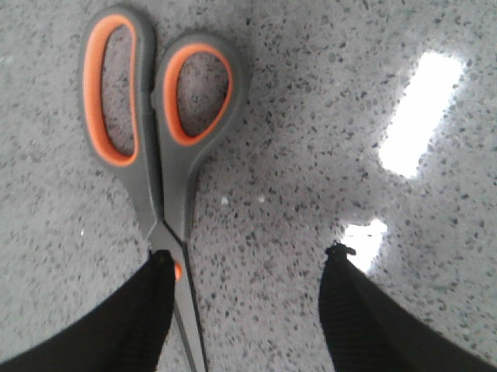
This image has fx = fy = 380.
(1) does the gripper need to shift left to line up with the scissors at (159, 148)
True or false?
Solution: true
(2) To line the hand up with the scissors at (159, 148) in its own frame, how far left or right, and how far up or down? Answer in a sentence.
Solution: It's 3.9 cm to the left and 2.1 cm up in the gripper's frame.
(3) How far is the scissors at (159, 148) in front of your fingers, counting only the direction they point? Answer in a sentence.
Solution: Along the gripper's pointing direction, the scissors at (159, 148) lies ahead of the fingertips by 6.7 cm.
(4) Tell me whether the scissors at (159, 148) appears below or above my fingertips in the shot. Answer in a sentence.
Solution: In the shot, the scissors at (159, 148) is above the fingertips.
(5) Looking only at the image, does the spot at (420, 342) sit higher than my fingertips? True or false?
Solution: False.
